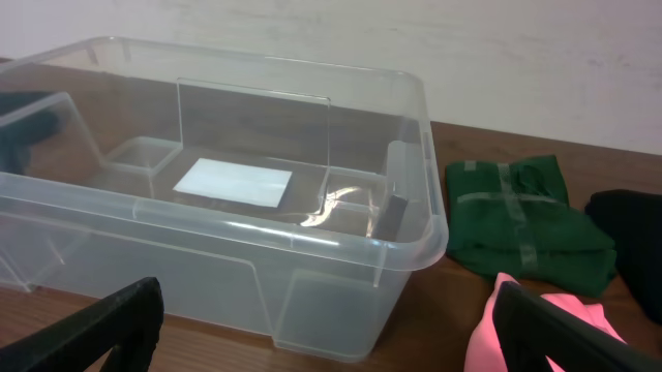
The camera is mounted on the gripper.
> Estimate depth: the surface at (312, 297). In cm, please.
approx. 19.8cm
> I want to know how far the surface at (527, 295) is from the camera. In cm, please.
approx. 8.4cm
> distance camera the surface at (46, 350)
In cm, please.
approx. 5.7cm
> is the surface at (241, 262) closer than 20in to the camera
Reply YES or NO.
YES
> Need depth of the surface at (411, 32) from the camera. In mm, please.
approx. 534mm
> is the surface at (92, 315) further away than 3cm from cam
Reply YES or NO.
YES
